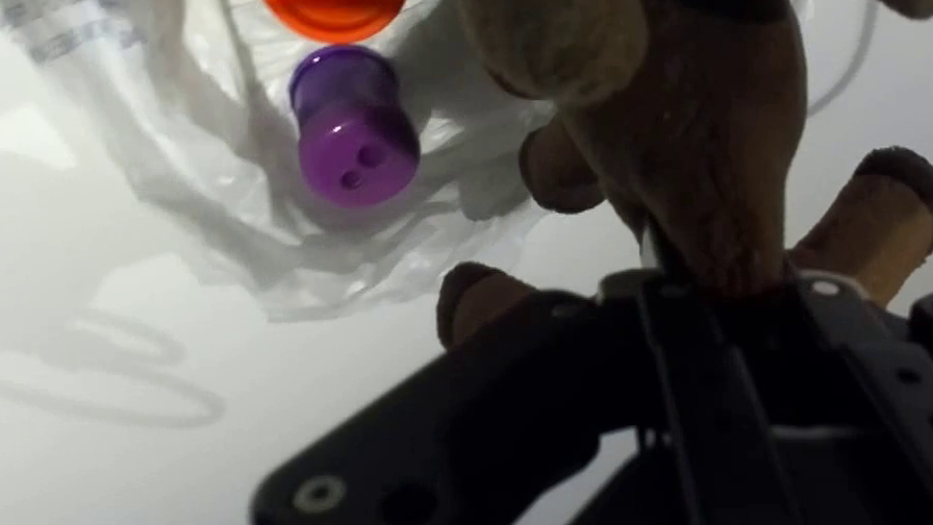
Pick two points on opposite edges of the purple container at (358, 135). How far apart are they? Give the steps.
Real size ~ 3.9 cm
Opposite edges: (300, 134), (406, 117)
Size in the image = sqrt((406 - 300)**2 + (134 - 117)**2) = 107 px
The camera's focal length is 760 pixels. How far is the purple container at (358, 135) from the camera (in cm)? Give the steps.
Distance from the camera = focal length * real size / size in the image = 760 * 3.9 / 107 = 27.7 cm
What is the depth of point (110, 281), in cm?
34.9
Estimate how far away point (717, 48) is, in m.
0.136
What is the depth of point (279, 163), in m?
0.300
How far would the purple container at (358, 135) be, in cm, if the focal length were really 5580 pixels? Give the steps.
Distance from the camera = focal length * real size / size in the image = 5580 * 3.9 / 107 = 203.4 cm
